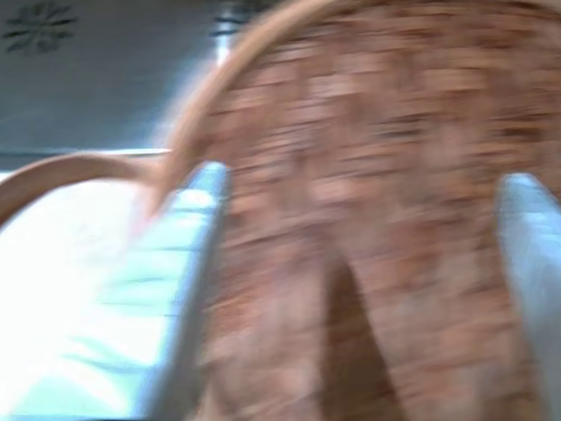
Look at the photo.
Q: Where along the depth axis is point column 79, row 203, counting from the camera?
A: about 51.5 cm
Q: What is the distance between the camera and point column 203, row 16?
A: about 64.1 cm
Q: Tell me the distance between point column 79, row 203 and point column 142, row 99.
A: about 16.1 cm
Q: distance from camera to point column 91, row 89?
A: about 62.2 cm
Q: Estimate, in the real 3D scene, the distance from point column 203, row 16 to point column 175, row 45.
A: about 5.3 cm
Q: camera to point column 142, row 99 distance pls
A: about 61.1 cm
